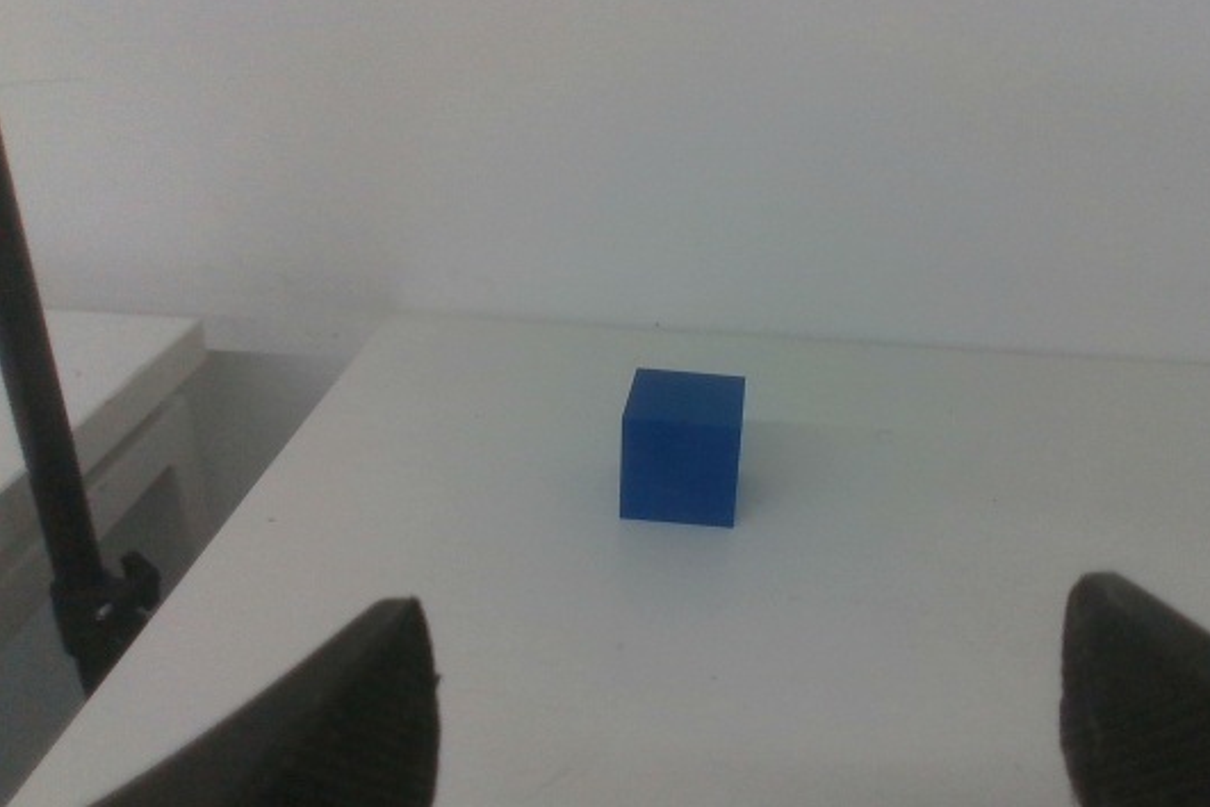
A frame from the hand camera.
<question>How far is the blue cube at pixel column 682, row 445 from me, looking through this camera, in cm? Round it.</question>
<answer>44 cm.</answer>
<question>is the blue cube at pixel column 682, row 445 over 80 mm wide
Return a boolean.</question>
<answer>False</answer>
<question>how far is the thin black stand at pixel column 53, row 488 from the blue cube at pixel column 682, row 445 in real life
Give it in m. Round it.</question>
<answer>0.27 m.</answer>
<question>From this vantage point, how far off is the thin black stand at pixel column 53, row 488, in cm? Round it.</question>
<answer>44 cm.</answer>
